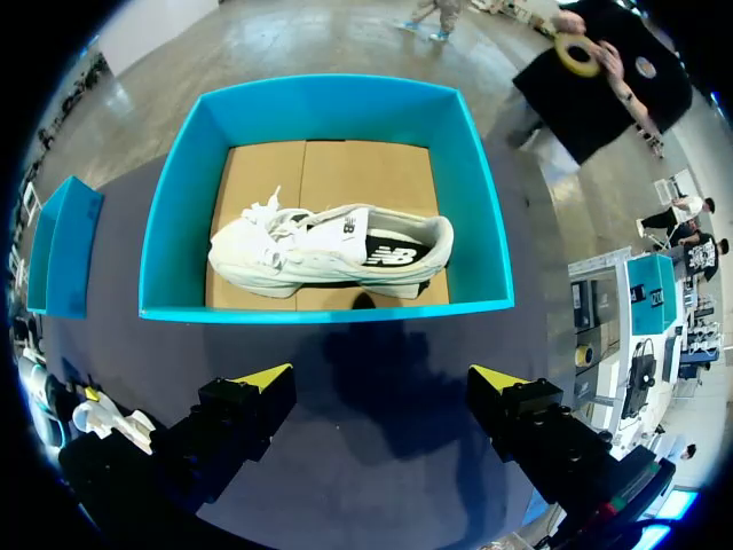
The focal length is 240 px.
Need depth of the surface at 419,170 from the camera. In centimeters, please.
Roughly 35.7 centimetres.

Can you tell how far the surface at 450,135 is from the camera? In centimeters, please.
I'd estimate 28.4 centimetres.

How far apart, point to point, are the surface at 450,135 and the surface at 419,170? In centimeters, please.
Looks like 8.5 centimetres.

